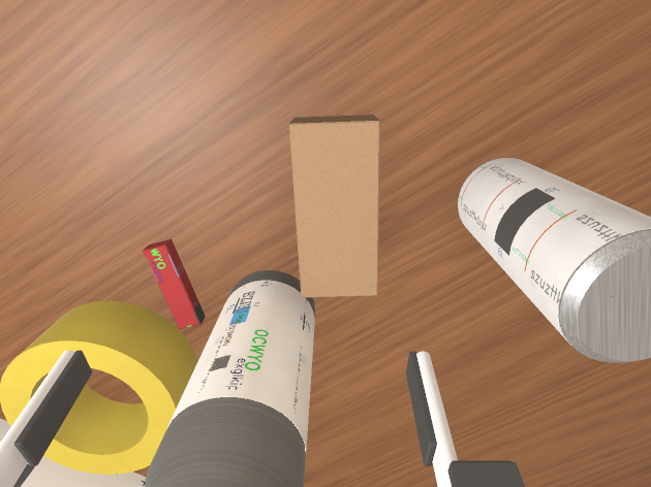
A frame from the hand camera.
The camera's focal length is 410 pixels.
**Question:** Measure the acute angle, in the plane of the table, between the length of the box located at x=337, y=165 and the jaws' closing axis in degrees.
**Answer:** 88°

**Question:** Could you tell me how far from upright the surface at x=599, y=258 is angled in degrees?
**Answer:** 44°

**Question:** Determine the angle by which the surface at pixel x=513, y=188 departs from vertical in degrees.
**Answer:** 0°

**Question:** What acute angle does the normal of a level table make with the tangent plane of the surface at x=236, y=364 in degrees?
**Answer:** 0°

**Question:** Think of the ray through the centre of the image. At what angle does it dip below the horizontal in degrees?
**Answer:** 68°

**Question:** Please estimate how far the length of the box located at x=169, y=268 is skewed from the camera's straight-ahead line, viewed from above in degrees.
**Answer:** 16°

